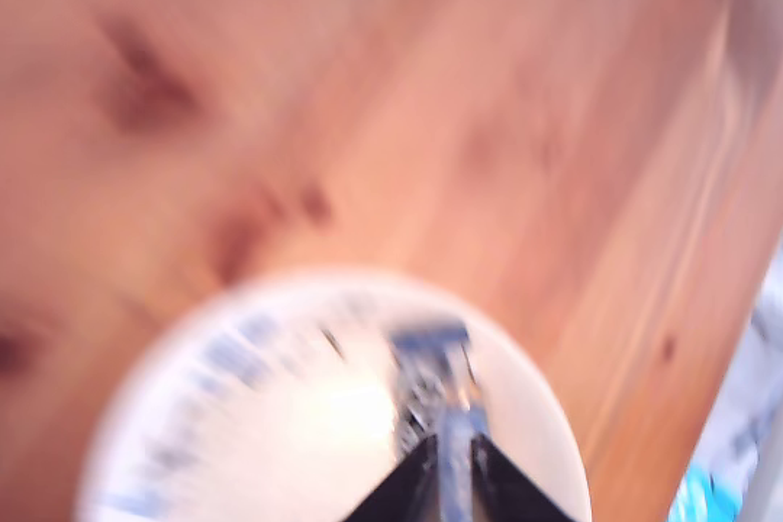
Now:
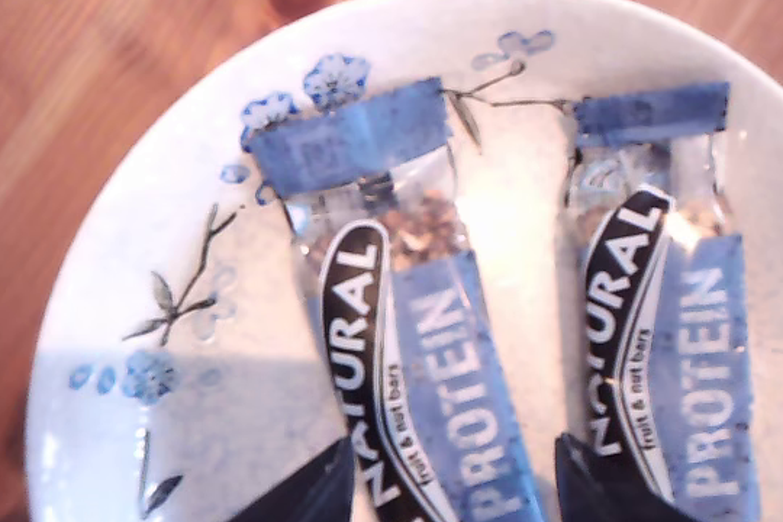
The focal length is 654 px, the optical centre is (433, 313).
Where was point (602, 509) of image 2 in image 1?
on the gripper
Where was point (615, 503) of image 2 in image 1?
on the gripper
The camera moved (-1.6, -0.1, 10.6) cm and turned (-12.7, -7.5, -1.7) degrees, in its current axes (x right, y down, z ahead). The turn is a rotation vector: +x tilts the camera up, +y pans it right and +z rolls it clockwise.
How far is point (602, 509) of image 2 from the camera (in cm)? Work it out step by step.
In image 1: it moves with the camera, so can't triangulate
Estimated depth ≈ 10.1 cm
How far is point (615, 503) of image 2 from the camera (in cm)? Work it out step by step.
In image 1: it moves with the camera, so can't triangulate
Estimated depth ≈ 9.9 cm
